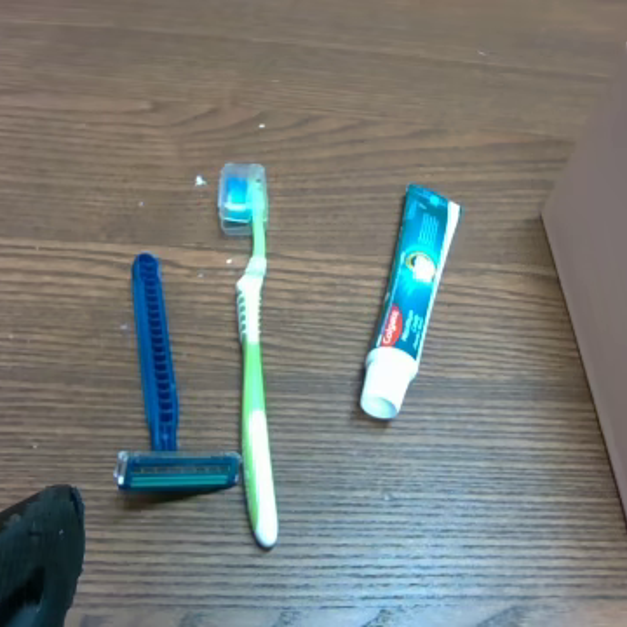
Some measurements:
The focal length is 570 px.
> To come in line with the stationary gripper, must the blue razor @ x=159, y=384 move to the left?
No
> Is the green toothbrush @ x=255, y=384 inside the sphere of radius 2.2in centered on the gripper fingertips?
No
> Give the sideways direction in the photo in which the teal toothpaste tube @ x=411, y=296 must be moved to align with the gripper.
Left
